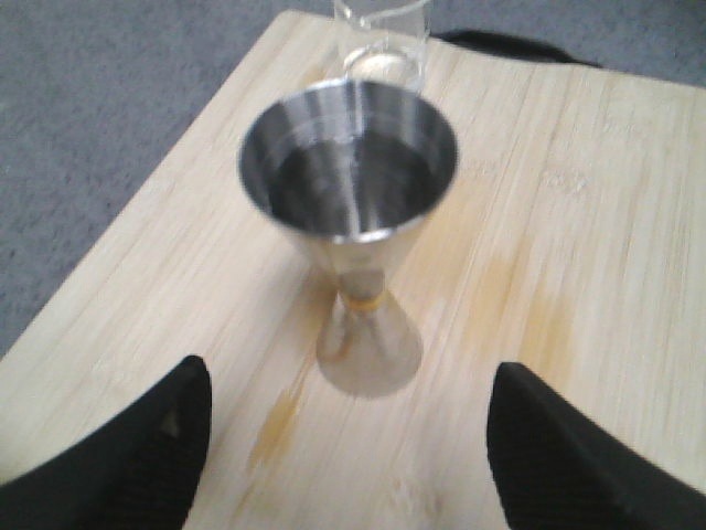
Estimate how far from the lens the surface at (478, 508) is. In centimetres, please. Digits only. 17.9
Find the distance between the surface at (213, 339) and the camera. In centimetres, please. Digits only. 21.8
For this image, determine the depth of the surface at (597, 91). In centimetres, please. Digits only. 28.2
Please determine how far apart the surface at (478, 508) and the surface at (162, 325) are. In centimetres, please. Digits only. 13.7
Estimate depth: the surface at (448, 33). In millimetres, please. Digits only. 339
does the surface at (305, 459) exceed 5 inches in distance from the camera Yep
